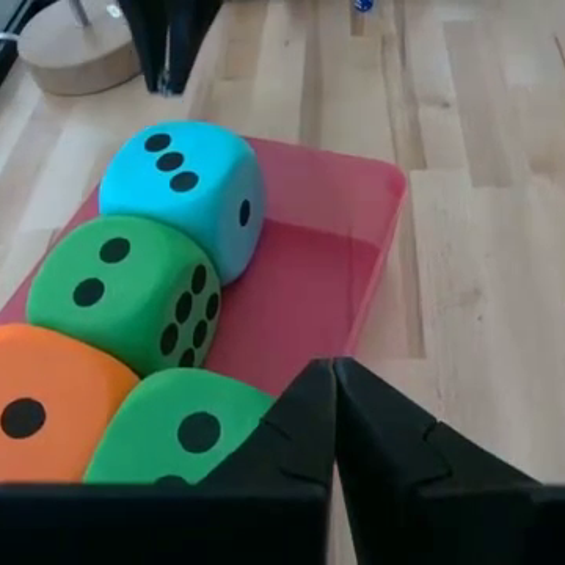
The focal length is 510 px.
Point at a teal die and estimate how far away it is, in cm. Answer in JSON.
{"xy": [182, 179], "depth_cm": 29.1}
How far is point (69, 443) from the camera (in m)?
0.210
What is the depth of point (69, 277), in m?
0.262
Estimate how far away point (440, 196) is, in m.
0.367
